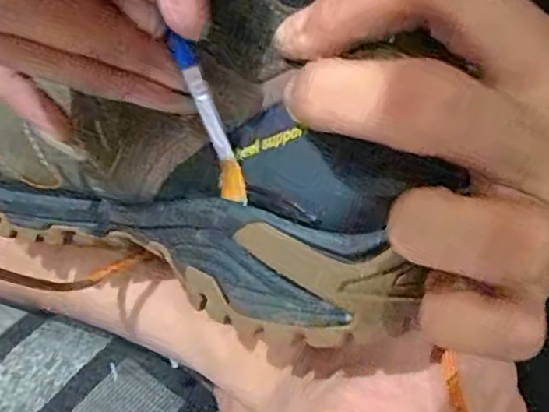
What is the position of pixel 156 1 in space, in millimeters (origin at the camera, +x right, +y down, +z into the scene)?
(-27, -48, 144)

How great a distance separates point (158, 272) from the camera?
0.267 meters

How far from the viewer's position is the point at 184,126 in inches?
7.07

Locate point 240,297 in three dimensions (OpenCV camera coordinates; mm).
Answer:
(-10, 28, 173)

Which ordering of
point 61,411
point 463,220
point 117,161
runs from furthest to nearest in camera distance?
point 61,411 → point 117,161 → point 463,220

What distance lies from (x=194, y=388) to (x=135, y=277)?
0.260 feet

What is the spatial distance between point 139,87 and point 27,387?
21.3 centimetres

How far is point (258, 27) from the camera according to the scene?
0.169 meters

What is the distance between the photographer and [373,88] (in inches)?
4.87

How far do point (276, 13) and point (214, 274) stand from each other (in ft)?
0.257

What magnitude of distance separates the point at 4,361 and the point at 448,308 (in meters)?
0.270

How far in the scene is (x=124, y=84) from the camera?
0.529 feet

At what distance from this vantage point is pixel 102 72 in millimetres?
157

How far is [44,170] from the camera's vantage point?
9.21 inches

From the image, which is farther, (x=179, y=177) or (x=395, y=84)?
(x=179, y=177)

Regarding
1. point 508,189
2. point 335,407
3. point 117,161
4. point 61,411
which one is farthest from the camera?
point 61,411

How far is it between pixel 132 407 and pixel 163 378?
23 mm

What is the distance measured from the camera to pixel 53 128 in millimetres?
182

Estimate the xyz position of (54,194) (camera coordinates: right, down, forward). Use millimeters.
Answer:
(-87, -4, 238)

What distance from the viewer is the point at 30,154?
0.233m

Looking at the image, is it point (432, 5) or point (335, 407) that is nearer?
point (432, 5)

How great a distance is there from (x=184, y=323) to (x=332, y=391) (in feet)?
0.302

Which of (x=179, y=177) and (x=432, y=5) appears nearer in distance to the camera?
(x=432, y=5)
